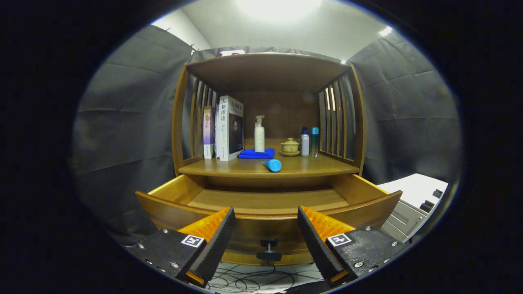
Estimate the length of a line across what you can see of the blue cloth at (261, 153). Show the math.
Real size ≈ 13.7 cm
Opposite edges: (240, 153), (274, 153)
Size in pixels = 274 - 240 = 34 px
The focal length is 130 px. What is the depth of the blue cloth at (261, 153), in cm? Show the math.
Depth = focal length × real size / size in pixels = 130 × 13.7 / 34 = 52.4 cm
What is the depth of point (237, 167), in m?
0.383
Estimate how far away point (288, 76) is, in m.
0.444
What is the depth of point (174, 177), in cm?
81.7
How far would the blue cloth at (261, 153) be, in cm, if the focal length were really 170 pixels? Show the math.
Depth = focal length × real size / size in pixels = 170 × 13.7 / 34 = 68.5 cm
